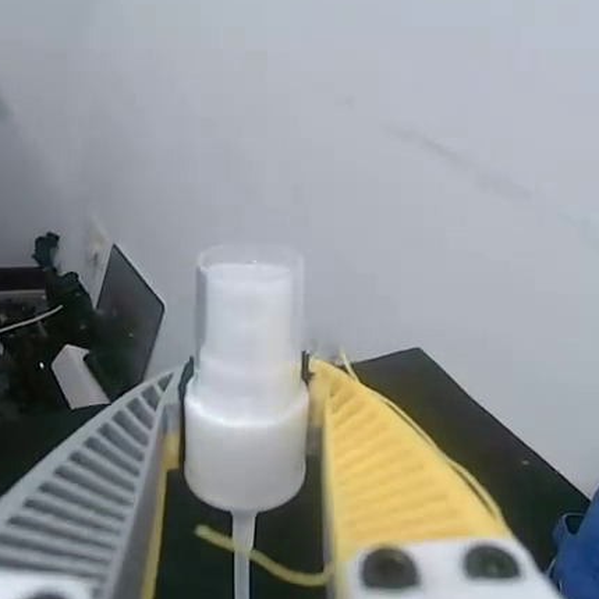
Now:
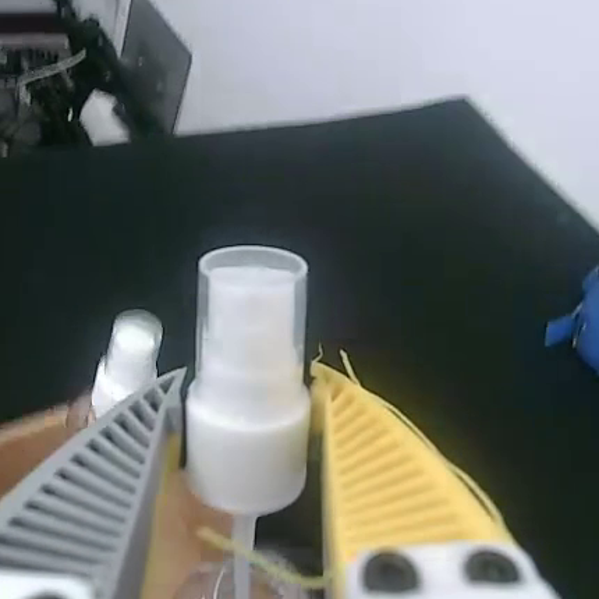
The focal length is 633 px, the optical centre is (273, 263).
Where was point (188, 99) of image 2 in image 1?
[160, 344]
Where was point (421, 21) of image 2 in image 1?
[373, 279]
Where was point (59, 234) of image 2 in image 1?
hidden
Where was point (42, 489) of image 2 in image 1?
on the gripper
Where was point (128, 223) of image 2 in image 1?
hidden
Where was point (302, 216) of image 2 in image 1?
hidden
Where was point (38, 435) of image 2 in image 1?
out of view
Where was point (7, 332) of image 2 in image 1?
out of view
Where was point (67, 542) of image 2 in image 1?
on the gripper
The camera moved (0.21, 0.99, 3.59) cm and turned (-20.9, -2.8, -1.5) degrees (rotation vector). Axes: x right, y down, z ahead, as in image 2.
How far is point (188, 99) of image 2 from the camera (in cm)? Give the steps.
In image 1: (160, 344)
Lens distortion: small
Without the rotation = (160, 344) rotated by (20.9, 2.8, 1.5) degrees = (191, 107)
Shift in y = 107 - 99 = 8 px, too small to triangulate
Estimated depth ≈ 125.2 cm
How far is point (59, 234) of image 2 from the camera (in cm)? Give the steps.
In image 1: hidden, so can't triangulate
Estimated depth ≈ 44.0 cm
